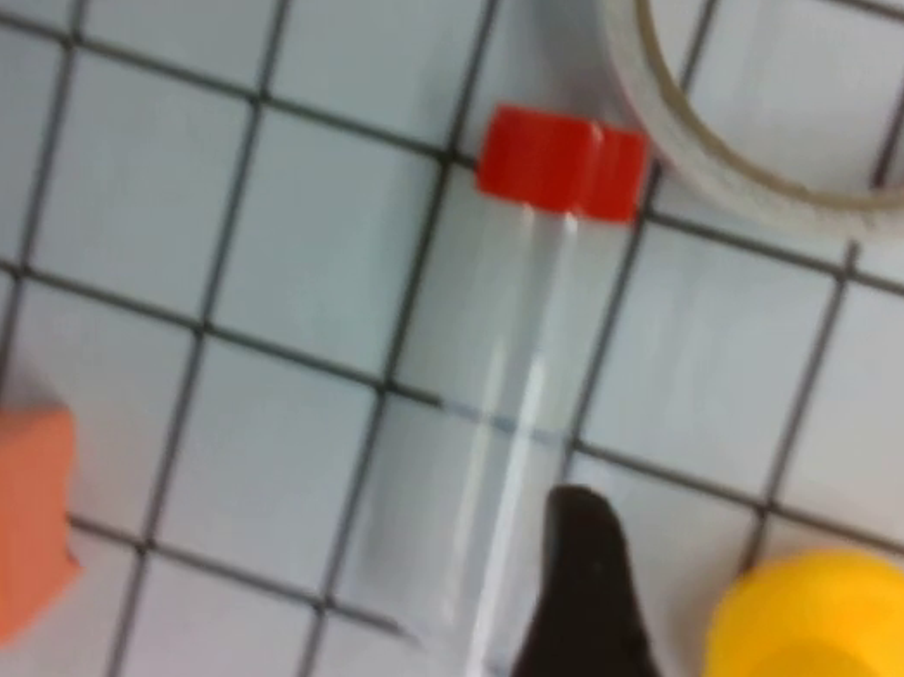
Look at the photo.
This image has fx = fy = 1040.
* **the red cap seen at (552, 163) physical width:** 1.6 cm
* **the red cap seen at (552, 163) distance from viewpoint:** 17.7 cm
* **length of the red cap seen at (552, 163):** 2.8 cm
